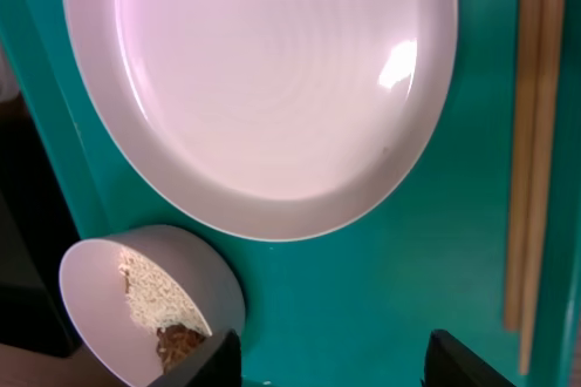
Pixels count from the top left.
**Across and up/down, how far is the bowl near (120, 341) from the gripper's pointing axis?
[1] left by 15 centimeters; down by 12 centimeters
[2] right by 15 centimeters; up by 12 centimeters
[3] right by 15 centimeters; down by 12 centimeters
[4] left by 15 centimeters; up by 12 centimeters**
1

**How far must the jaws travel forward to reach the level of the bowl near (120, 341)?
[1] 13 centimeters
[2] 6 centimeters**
1

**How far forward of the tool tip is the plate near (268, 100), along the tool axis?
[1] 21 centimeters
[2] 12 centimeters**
2

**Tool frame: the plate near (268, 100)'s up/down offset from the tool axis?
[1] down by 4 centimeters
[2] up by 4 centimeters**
2

